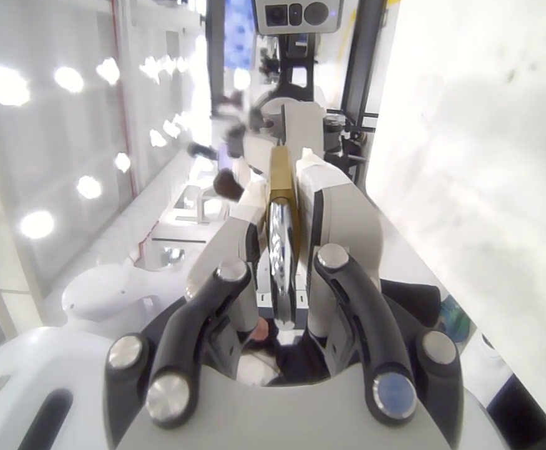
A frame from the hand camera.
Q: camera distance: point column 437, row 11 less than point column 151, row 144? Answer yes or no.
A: Yes.
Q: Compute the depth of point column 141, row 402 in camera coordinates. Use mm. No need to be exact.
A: It's roughly 69 millimetres from the lens.
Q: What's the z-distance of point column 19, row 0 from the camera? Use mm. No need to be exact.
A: About 3040 millimetres.
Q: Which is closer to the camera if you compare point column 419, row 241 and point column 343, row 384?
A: point column 343, row 384
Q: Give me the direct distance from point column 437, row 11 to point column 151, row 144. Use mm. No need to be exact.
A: About 5976 millimetres, straight-line.
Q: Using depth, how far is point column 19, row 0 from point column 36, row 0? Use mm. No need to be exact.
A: They're about 227 millimetres apart.
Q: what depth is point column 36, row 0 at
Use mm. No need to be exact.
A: Maybe 3215 millimetres.
